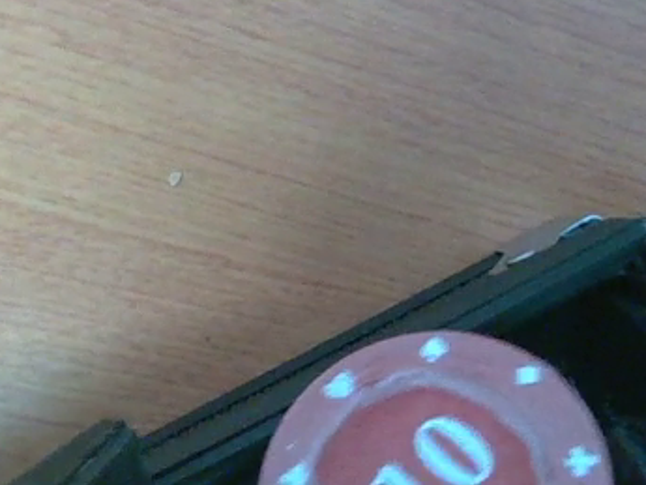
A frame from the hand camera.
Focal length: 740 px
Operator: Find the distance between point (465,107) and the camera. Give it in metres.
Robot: 0.13
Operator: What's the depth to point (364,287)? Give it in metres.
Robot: 0.14
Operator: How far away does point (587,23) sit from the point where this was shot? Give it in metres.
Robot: 0.14
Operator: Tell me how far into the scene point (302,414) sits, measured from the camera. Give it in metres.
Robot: 0.08
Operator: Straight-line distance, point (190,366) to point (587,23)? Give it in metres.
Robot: 0.10
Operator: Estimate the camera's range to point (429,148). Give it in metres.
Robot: 0.13
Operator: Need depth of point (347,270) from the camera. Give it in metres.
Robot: 0.14
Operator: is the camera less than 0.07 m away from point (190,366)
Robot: no
